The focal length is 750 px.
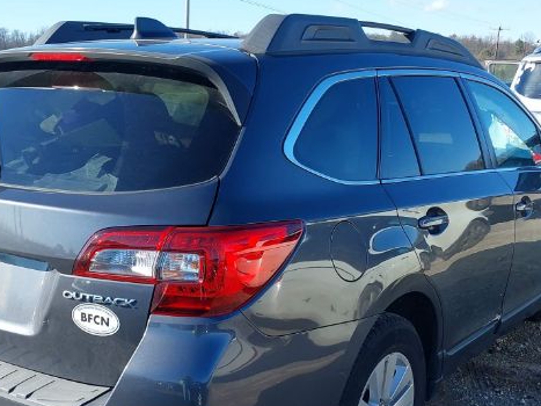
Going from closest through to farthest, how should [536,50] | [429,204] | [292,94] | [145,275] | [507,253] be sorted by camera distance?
[145,275] → [292,94] → [429,204] → [507,253] → [536,50]

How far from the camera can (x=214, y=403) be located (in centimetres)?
210

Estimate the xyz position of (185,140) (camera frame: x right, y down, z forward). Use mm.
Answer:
(-266, -193, 2361)

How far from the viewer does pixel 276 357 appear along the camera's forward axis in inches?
88.9

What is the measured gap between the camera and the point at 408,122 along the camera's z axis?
3.25 m

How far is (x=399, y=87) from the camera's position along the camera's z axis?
129 inches

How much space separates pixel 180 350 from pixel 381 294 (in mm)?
888

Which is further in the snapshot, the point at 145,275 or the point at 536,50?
the point at 536,50

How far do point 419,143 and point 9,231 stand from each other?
177 centimetres

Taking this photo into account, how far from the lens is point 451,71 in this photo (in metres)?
3.78

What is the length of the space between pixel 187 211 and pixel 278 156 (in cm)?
41

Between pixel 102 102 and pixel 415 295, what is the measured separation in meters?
1.44

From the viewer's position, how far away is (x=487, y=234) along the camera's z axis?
11.8 ft

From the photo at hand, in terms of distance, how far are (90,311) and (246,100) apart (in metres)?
0.83

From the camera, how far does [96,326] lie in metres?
2.20

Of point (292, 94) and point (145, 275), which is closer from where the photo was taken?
point (145, 275)

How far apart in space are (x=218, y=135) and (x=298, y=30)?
2.18ft

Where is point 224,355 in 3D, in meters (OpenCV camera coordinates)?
(-0.13, 0.44, 2.12)

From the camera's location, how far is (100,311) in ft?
7.20

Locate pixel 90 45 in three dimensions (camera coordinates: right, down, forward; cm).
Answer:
(-66, -57, 278)

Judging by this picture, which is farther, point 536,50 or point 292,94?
point 536,50

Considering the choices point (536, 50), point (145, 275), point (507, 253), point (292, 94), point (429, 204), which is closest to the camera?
point (145, 275)

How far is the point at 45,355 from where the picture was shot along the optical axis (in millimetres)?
2308
